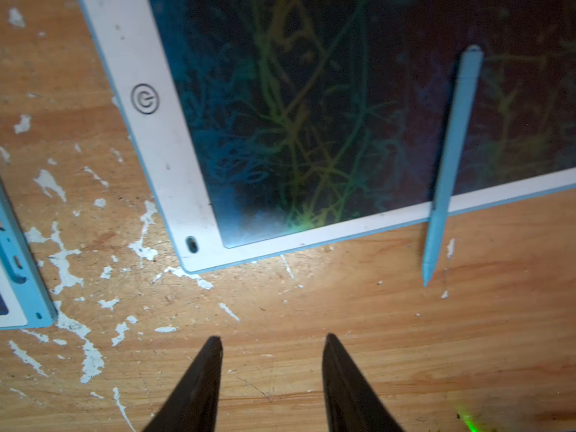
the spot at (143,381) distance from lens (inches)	7.0
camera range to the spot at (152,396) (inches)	7.2
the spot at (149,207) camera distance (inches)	5.3
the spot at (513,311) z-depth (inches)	7.0
